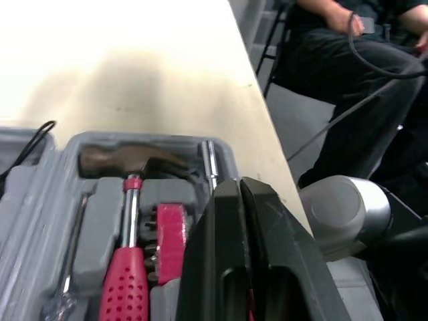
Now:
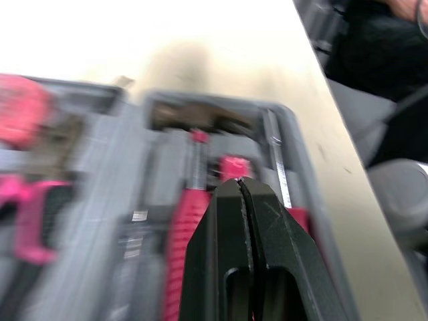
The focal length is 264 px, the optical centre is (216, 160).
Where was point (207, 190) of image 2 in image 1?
[141, 246]
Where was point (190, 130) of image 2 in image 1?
[123, 175]
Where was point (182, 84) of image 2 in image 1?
[119, 115]
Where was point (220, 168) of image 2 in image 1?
[154, 219]
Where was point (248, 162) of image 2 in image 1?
[183, 207]
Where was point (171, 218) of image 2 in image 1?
[103, 284]
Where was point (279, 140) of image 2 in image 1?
[217, 174]
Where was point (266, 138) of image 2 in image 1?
[205, 173]
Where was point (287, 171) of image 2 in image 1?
hidden
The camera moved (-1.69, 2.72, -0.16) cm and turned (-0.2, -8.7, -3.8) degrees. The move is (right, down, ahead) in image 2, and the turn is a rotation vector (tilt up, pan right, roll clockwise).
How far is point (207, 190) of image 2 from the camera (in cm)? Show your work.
Match in image 1: (141, 246)
Lens distortion: small
Without the rotation = (141, 246) rotated by (0.2, 8.7, 3.8) degrees = (178, 239)
Disparity in y = 239 - 190 = 49 px
Pixels from centre = 239 - 160 = 79 px
Depth = (focal length * move down - pixels from centre * move ahead) / disparity = (264 * 2.72 - 79 * (-0.16)) / 49 = (718.08 - (-12.64)) / 49 = 730.72 / 49 = 14.9 cm
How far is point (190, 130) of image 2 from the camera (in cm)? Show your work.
Match in image 1: (123, 175)
Lens distortion: small
Without the rotation = (123, 175) rotated by (0.2, 8.7, 3.8) degrees = (165, 169)
Disparity in y = 169 - 130 = 39 px
Pixels from centre = 169 - 160 = 9 px
Depth = (focal length * move down - pixels from centre * move ahead) / disparity = (264 * 2.72 - 9 * (-0.16)) / 39 = (718.08 - (-1.44)) / 39 = 719.52 / 39 = 18.4 cm
